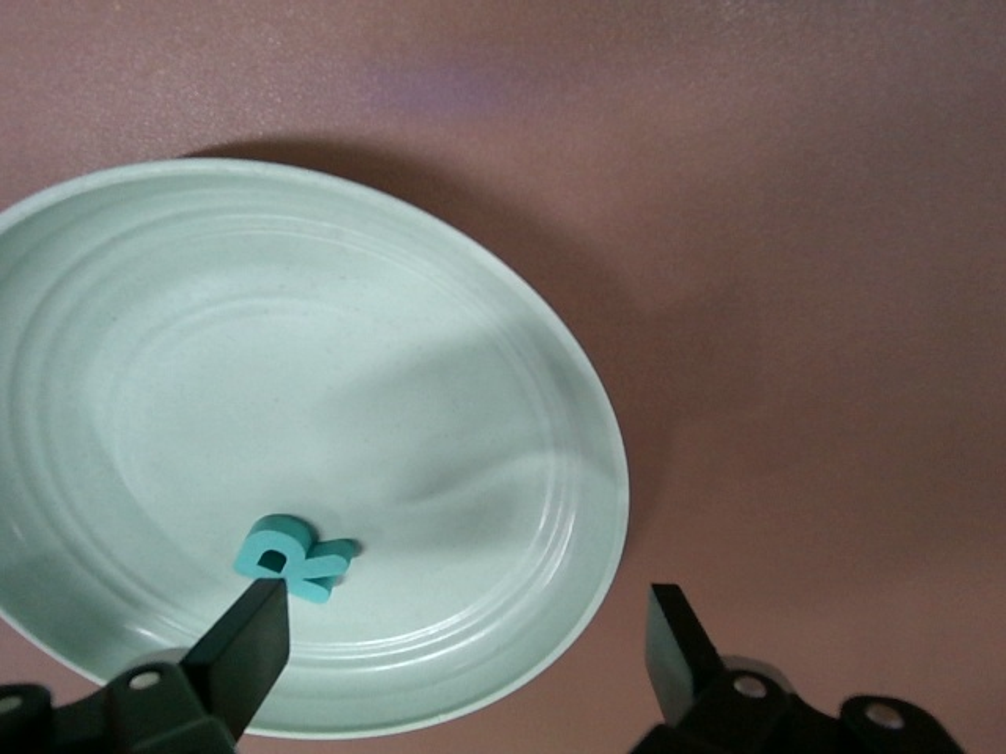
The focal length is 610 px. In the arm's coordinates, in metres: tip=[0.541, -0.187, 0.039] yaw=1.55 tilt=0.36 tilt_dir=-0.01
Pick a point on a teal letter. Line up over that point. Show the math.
Teal letter: pixel (285, 561)
Spot straight below the gripper: (475, 517)
Error right in the picture ≈ -0.066 m
Error up in the picture ≈ -0.015 m
Picture right, in the arm's axes = (cos(yaw), sin(yaw)) = (cos(1.55), sin(1.55)) = (0.021, 1.000)
Picture up, in the arm's axes = (-sin(yaw), cos(yaw)) = (-1.000, 0.021)
Move = error right × picture right + error up × picture up = -0.066 × (0.021, 1.000) + (-0.015) × (-1.000, 0.021) = (0.014, -0.066) m
Target = tip + move = (0.541, -0.187) + (0.014, -0.066) = (0.555, -0.253) m
Distance to move = √(0.014² + (-0.066)²) = 0.067 m
Already lined up (within 0.02 m)? 0.067 ≥ 0.02, so no
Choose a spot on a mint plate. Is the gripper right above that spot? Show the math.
Mint plate: pixel (142, 314)
Spot straight below the gripper: (475, 517)
Error right in the picture ≈ -0.091 m
Error up in the picture ≈ 0.072 m
Picture right, in the arm's axes = (cos(yaw), sin(yaw)) = (cos(1.55), sin(1.55)) = (0.021, 1.000)
Picture up, in the arm's axes = (-sin(yaw), cos(yaw)) = (-1.000, 0.021)
Move = error right × picture right + error up × picture up = -0.091 × (0.021, 1.000) + 0.072 × (-1.000, 0.021) = (-0.074, -0.089) m
Target = tip + move = (0.541, -0.187) + (-0.074, -0.089) = (0.467, -0.276) m
Distance to move = √((-0.074)² + (-0.089)²) = 0.116 m
Lined up (within 0.02 m)? 0.116 ≥ 0.02, so no
